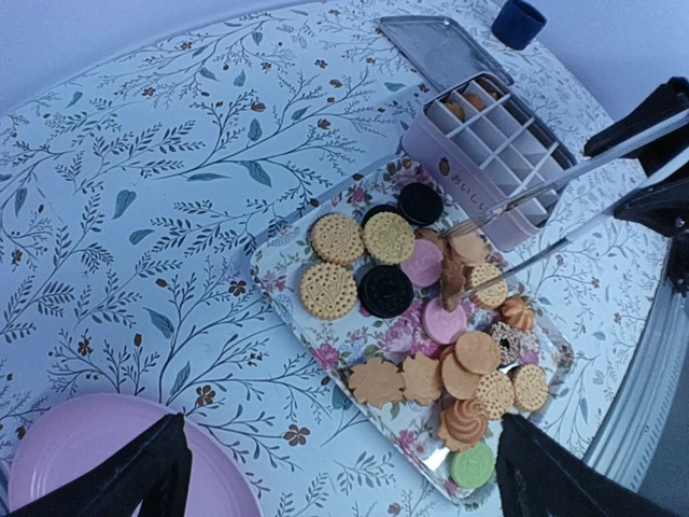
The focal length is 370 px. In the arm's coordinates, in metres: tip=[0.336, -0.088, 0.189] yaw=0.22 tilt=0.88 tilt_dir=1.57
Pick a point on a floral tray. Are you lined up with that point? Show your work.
Floral tray: at (340, 344)
Where the gripper would land if lowered straight down: (278, 416)
Offset right in the image ≈ 0.048 m
Offset up in the image ≈ 0.059 m
Image right, in the arm's axes = (cos(yaw), sin(yaw)) = (cos(0.22), sin(0.22)) = (0.976, 0.218)
Image up, in the arm's axes = (-sin(yaw), cos(yaw)) = (-0.218, 0.976)
Move = offset right × image right + offset up × image up = 0.048 × (0.976, 0.218) + 0.059 × (-0.218, 0.976) = (0.034, 0.068) m
Target = tip + move = (0.336, -0.088) + (0.034, 0.068) = (0.370, -0.020) m
Distance to move = √(0.034² + 0.068²) = 0.076 m
Lined up (within 0.02 m)? 0.076 ≥ 0.02, so no
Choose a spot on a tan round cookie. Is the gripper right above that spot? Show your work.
Tan round cookie: at (328, 285)
Where the gripper would land if lowered straight down: (278, 416)
Offset right in the image ≈ 0.035 m
Offset up in the image ≈ 0.104 m
Image right, in the arm's axes = (cos(yaw), sin(yaw)) = (cos(0.22), sin(0.22)) = (0.976, 0.218)
Image up, in the arm's axes = (-sin(yaw), cos(yaw)) = (-0.218, 0.976)
Move = offset right × image right + offset up × image up = 0.035 × (0.976, 0.218) + 0.104 × (-0.218, 0.976) = (0.011, 0.109) m
Target = tip + move = (0.336, -0.088) + (0.011, 0.109) = (0.347, 0.021) m
Distance to move = √(0.011² + 0.109²) = 0.110 m
Lined up (within 0.02 m)? 0.110 ≥ 0.02, so no
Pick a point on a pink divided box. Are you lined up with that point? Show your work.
Pink divided box: at (484, 158)
Where the gripper would land if lowered straight down: (278, 416)
Offset right in the image ≈ 0.192 m
Offset up in the image ≈ 0.246 m
Image right, in the arm's axes = (cos(yaw), sin(yaw)) = (cos(0.22), sin(0.22)) = (0.976, 0.218)
Image up, in the arm's axes = (-sin(yaw), cos(yaw)) = (-0.218, 0.976)
Move = offset right × image right + offset up × image up = 0.192 × (0.976, 0.218) + 0.246 × (-0.218, 0.976) = (0.134, 0.282) m
Target = tip + move = (0.336, -0.088) + (0.134, 0.282) = (0.470, 0.194) m
Distance to move = √(0.134² + 0.282²) = 0.312 m
Lined up (within 0.02 m)? 0.312 ≥ 0.02, so no
